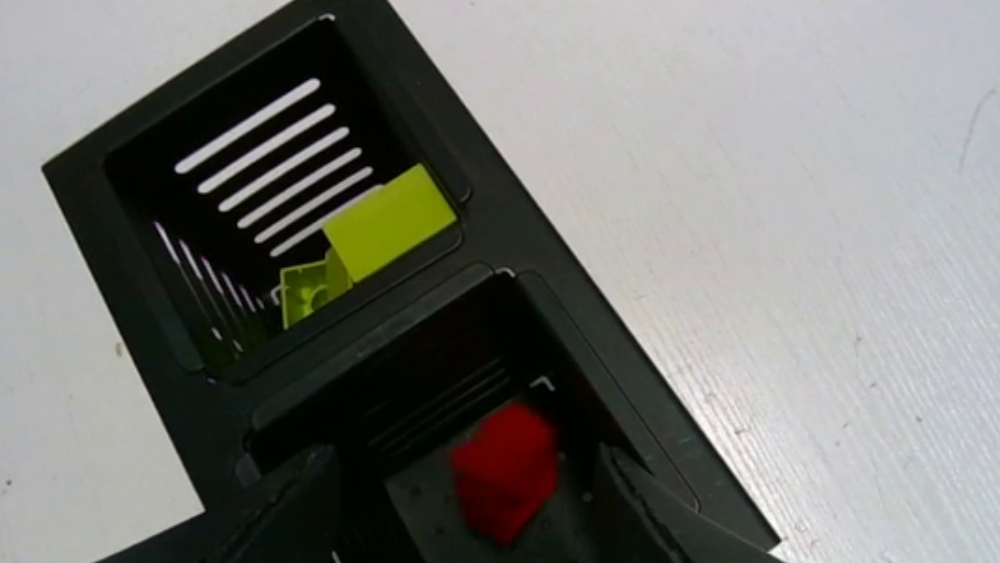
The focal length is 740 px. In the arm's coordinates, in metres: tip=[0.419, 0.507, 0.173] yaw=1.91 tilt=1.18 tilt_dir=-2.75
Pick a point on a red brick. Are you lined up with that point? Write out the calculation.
Red brick: pixel (505, 466)
Spot straight below the gripper: (519, 525)
Offset right in the image ≈ -0.005 m
Offset up in the image ≈ 0.020 m
Image right, in the arm's axes = (cos(yaw), sin(yaw)) = (cos(1.91), sin(1.91)) = (-0.333, 0.943)
Image up, in the arm's axes = (-sin(yaw), cos(yaw)) = (-0.943, -0.333)
Move = offset right · image right + offset up · image up = -0.005 · (-0.333, 0.943) + 0.020 · (-0.943, -0.333) = (-0.017, -0.011) m
Target = tip + move = (0.419, 0.507) + (-0.017, -0.011) = (0.402, 0.496) m
Distance to move = √((-0.017)² + (-0.011)²) = 0.02025 m
Lined up (within 0.02 m)? 0.02025 ≥ 0.02, so no
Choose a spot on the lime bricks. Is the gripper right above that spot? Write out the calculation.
Lime bricks: pixel (374, 232)
Spot straight below the gripper: (519, 525)
Offset right in the image ≈ -0.028 m
Offset up in the image ≈ 0.065 m
Image right, in the arm's axes = (cos(yaw), sin(yaw)) = (cos(1.91), sin(1.91)) = (-0.333, 0.943)
Image up, in the arm's axes = (-sin(yaw), cos(yaw)) = (-0.943, -0.333)
Move = offset right · image right + offset up · image up = -0.028 · (-0.333, 0.943) + 0.065 · (-0.943, -0.333) = (-0.052, -0.048) m
Target = tip + move = (0.419, 0.507) + (-0.052, -0.048) = (0.367, 0.459) m
Distance to move = √((-0.052)² + (-0.048)²) = 0.071 m
Lined up (within 0.02 m)? 0.071 ≥ 0.02, so no
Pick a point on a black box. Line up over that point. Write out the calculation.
Black box: pixel (421, 101)
Spot straight below the gripper: (519, 525)
Offset right in the image ≈ -0.015 m
Offset up in the image ≈ 0.098 m
Image right, in the arm's axes = (cos(yaw), sin(yaw)) = (cos(1.91), sin(1.91)) = (-0.333, 0.943)
Image up, in the arm's axes = (-sin(yaw), cos(yaw)) = (-0.943, -0.333)
Move = offset right · image right + offset up · image up = -0.015 · (-0.333, 0.943) + 0.098 · (-0.943, -0.333) = (-0.087, -0.047) m
Target = tip + move = (0.419, 0.507) + (-0.087, -0.047) = (0.332, 0.460) m
Distance to move = √((-0.087)² + (-0.047)²) = 0.099 m
Already lined up (within 0.02 m)? 0.099 ≥ 0.02, so no
